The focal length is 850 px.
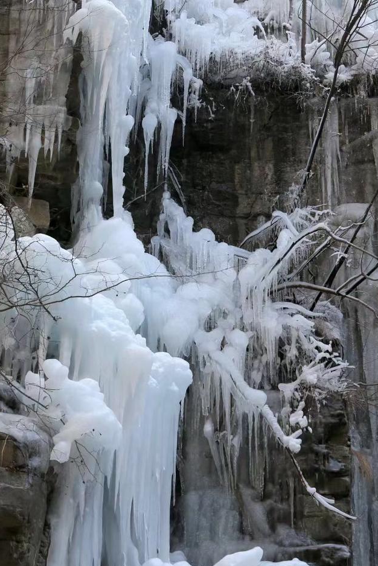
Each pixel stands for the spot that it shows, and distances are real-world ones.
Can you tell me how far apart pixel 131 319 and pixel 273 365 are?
5.71 feet

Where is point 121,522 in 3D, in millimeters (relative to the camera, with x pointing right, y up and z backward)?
(-478, -1703, -6226)

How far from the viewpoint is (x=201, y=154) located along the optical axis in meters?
9.98

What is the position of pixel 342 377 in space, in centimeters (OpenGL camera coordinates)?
(143, -88, -800)

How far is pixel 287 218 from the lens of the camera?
8.43m

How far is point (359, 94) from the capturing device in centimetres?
1008

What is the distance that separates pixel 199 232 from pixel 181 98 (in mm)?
1766

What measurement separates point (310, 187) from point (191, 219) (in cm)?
154

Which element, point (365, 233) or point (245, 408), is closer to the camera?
point (245, 408)

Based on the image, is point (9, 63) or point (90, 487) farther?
point (9, 63)

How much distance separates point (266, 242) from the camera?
9.12 meters

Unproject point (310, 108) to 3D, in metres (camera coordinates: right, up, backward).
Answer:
(1.44, 2.06, -9.98)

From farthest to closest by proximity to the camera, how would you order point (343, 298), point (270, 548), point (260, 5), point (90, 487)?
point (260, 5), point (343, 298), point (270, 548), point (90, 487)

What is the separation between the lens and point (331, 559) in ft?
23.6

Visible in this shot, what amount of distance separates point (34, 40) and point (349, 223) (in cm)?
361

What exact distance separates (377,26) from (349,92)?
1.11 metres

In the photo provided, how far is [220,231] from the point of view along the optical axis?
9727mm

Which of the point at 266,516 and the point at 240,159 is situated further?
the point at 240,159

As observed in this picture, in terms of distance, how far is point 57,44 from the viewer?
7971mm

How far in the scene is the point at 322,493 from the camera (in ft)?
24.5

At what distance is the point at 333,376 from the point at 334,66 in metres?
4.21

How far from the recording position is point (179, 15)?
9.90 meters

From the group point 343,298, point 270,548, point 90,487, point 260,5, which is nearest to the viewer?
point 90,487
